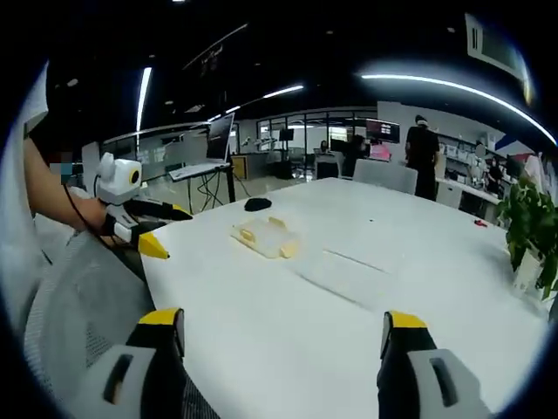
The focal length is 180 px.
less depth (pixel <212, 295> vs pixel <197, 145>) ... pixel <212, 295>
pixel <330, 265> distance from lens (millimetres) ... 349
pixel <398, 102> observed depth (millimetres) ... 3305
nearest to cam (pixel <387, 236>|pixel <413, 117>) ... pixel <387, 236>
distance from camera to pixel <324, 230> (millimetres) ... 489
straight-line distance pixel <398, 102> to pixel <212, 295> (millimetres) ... 5500
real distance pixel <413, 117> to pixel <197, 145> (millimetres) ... 6318
